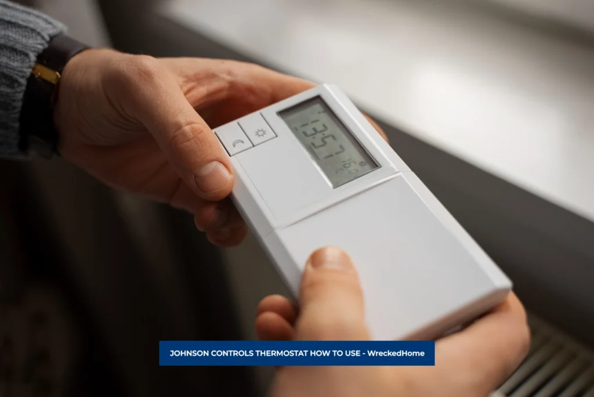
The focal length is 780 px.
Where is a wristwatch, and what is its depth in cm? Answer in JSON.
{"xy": [45, 96], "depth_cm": 41.7}
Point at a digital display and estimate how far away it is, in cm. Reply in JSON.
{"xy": [328, 141], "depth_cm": 35.4}
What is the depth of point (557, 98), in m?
0.414
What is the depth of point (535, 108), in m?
0.409
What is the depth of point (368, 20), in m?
0.492
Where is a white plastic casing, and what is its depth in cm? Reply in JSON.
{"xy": [362, 224], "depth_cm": 31.6}
